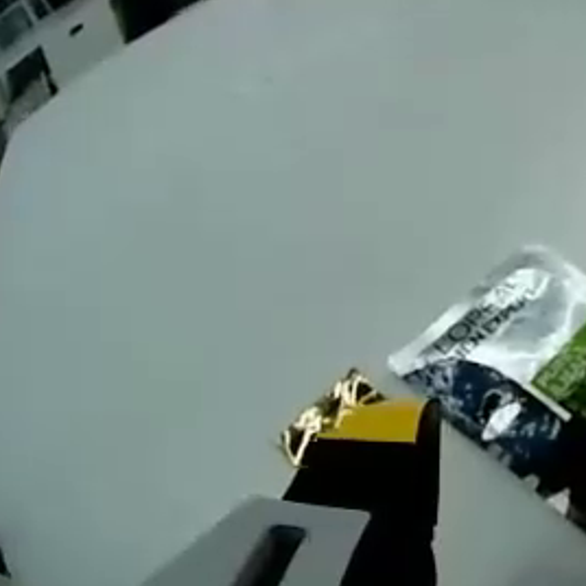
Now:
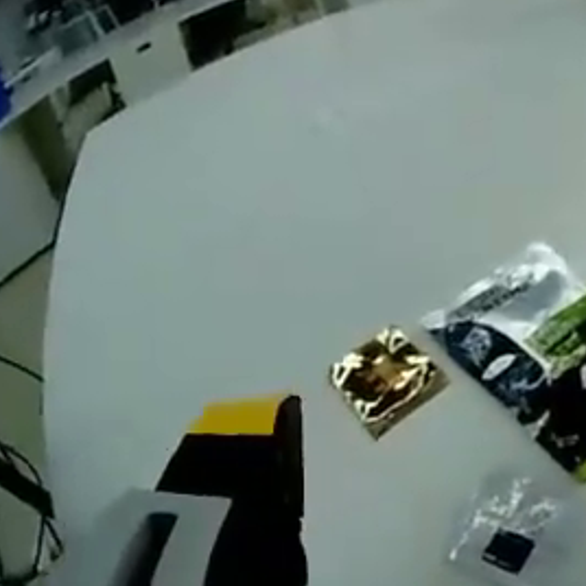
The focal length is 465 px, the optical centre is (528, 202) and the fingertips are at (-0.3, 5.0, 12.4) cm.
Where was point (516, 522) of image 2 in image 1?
out of view
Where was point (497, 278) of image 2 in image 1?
[483, 294]
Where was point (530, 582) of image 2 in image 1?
out of view
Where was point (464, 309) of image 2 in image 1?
[445, 341]
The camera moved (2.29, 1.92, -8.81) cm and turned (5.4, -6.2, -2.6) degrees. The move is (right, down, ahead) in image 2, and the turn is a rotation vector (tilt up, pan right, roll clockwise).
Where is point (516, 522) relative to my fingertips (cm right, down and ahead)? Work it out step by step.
Same point in image 1: out of view, so can't triangulate
Depth by eye ≈ 20.7 cm
Right of the camera ≈ -0.6 cm
Down from the camera ≈ 17.3 cm
From the fingertips = (right, down, depth) - fingertips = (-0.6, 17.3, 20.7) - (-0.3, 5.0, 12.4) = (-0.3, 12.3, 8.3) cm
Would the fingertips close on that exact spot? no
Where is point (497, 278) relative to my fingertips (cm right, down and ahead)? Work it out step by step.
Same point in image 1: (483, 294)
Lens distortion: small
With the camera's turn undone = (483, 294) rotated by (-5.4, 6.2, 2.6) degrees = (528, 339)
Shift in y = 339 - 278 = 61 px
Pixels from centre = 339 - 202 = 137 px
Depth = (focal length · move down - pixels from centre · move ahead) / shift = (465 · 1.92 - 137 · (-8.81)) / 61 = (892.8 - (-1206.97)) / 61 = 2099.77 / 61 = 34.4 cm
Right of the camera = (x - centre x) · depth / focal length = (497 - 528) · 34.4 / 465 = -2.3 cm
Down from the camera = (y - centre y) · depth / focal length = (278 - 202) · 34.4 / 465 = 5.6 cm
From the fingertips = (right, down, depth) - fingertips = (-2.3, 5.6, 34.4) - (-0.3, 5.0, 12.4) = (-2.0, 0.6, 22.0) cm
Would the fingertips close on that exact spot? no
